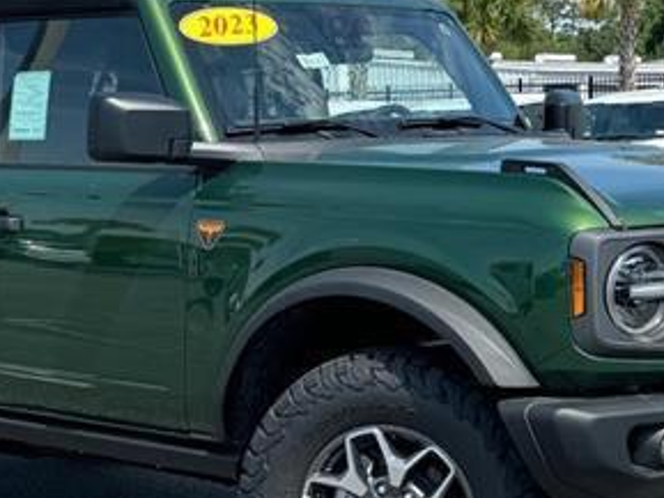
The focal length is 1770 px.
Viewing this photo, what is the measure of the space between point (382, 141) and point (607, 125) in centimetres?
1536

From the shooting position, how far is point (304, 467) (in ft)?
16.0

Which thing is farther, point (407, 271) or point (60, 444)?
point (60, 444)

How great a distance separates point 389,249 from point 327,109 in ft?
3.12

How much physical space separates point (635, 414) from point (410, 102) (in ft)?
5.91

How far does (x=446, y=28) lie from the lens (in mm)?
6389

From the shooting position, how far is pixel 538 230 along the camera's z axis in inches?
176

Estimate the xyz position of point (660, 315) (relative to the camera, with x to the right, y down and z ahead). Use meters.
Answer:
(0.82, 0.17, 4.46)

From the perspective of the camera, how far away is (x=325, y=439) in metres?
4.84

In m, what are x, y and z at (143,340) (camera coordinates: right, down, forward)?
(-0.57, 0.28, 5.30)

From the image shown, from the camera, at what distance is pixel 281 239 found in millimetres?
4948

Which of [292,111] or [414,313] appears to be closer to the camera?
[414,313]

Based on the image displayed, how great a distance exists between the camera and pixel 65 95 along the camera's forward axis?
224 inches

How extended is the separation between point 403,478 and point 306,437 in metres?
0.30

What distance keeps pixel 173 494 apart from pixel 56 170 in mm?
2098

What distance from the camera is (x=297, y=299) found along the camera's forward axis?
4.86 meters

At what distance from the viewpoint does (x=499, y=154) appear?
504 cm

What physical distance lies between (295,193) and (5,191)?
1.21 m

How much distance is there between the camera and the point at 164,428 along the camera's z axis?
5344 mm

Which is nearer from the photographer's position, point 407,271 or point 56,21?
point 407,271

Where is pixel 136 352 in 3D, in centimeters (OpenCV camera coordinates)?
(-59, 31, 533)
